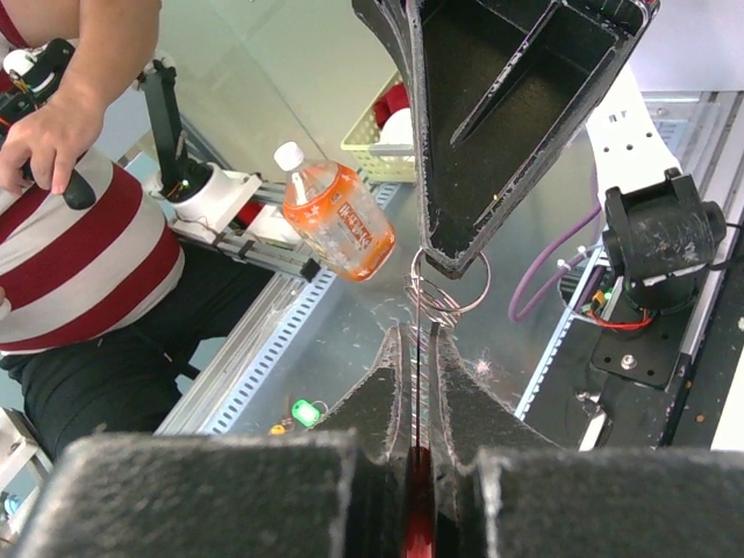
The physical width of the orange plastic bottle comes out to 0.099 m.
Seen from the camera, the orange plastic bottle lies at a depth of 0.599 m.
From the viewpoint of this photo, the cream perforated basket is 0.764 m away.
The distance between the camera and the red-and-white striped shirt comes out to 0.787 m.
The estimate for the length of the orange plastic bottle is 0.196 m.
